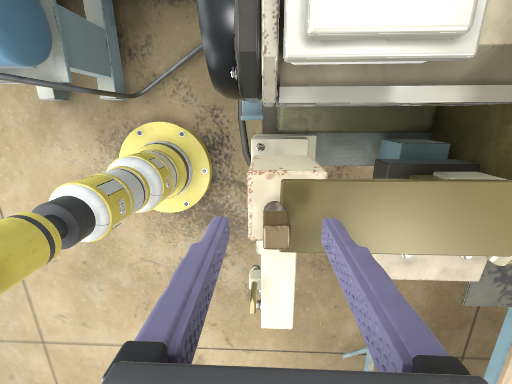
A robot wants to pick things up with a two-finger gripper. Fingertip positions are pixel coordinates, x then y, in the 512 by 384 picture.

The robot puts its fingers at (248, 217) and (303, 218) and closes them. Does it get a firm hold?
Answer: Yes

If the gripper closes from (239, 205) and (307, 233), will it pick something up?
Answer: Yes

